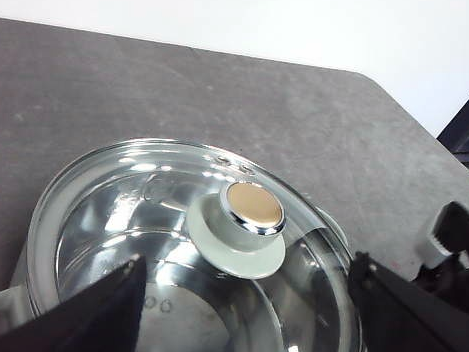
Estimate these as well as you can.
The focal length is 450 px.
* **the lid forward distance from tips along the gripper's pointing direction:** 208 mm
